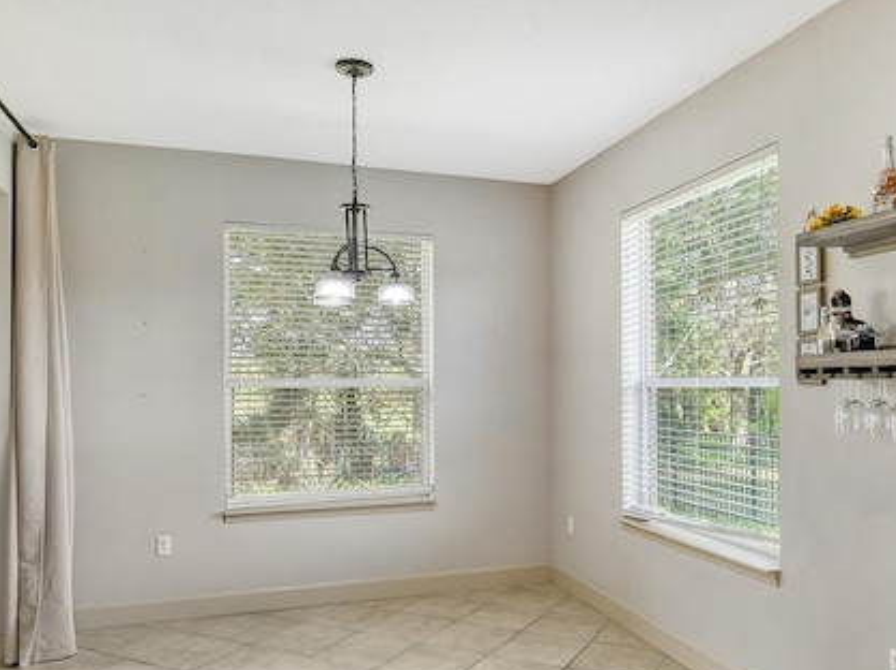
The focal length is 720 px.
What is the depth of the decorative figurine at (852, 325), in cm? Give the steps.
Endpoints: (844, 289), (857, 350)
True size ≈ 21.1 cm
Size in pixels = √((857 − 844)² + (350 − 289)²) = 62 px
Depth = focal length × true size / size in pixels = 720 × 21.1 / 62 = 245.0 cm
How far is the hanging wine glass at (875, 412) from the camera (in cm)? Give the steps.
Endpoints: (879, 379), (875, 437)
True size ≈ 19.2 cm
Size in pixels = √((879 − 875)² + (437 − 379)²) = 58 px
Depth = focal length × true size / size in pixels = 720 × 19.2 / 58 = 238.3 cm
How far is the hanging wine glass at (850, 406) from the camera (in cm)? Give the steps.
Endpoints: (855, 380), (847, 433)
True size ≈ 18.5 cm
Size in pixels = √((855 − 847)² + (433 − 380)²) = 54 px
Depth = focal length × true size / size in pixels = 720 × 18.5 / 54 = 246.7 cm
